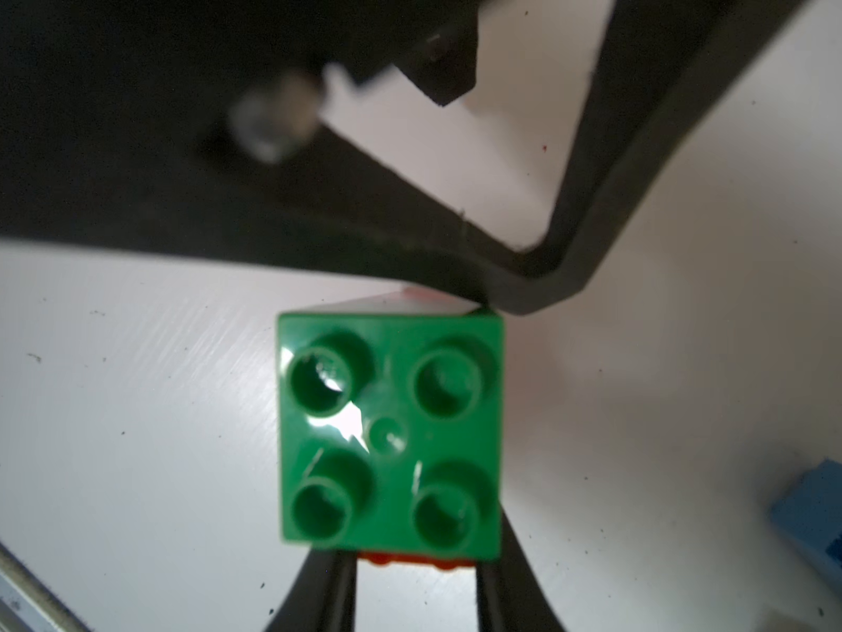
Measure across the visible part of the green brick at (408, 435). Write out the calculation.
True size ≈ 3.7 cm
Opposite edges: (279, 435), (500, 435)
Apparent size = 500 − 279 = 221 px
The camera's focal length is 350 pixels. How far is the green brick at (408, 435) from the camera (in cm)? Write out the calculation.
Depth = focal length × true size ÷ apparent size = 350 × 3.7 ÷ 221 = 5.9 cm
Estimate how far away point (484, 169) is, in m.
0.149
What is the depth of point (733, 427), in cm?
14.2
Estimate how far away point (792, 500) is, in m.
0.133
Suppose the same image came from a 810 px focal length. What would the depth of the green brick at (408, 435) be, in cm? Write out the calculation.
Depth = focal length × true size ÷ apparent size = 810 × 3.7 ÷ 221 = 13.6 cm
